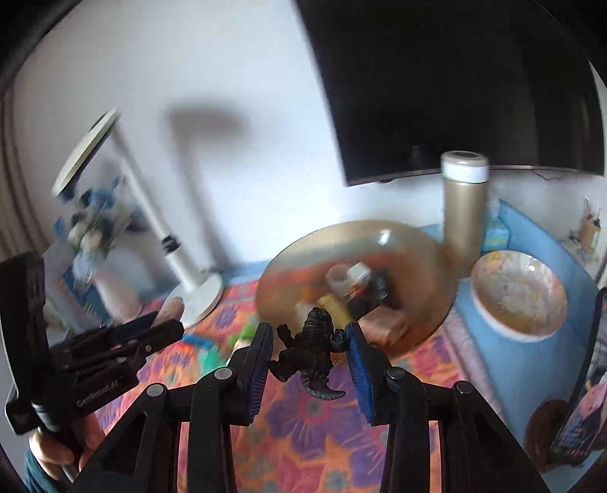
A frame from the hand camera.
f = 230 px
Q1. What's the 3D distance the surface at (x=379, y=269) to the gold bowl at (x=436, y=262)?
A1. Roughly 0.102m.

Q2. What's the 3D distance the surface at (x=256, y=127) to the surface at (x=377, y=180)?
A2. Roughly 0.220m.

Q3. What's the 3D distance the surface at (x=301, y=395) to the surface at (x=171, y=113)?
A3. Roughly 0.502m.

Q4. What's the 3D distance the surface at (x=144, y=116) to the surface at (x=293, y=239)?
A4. Roughly 0.413m.

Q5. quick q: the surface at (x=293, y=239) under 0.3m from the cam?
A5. No.

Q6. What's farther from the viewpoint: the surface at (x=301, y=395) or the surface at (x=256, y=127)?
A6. The surface at (x=256, y=127).

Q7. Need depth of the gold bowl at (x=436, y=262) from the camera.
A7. Roughly 0.269m.

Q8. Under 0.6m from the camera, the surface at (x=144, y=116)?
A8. Yes.

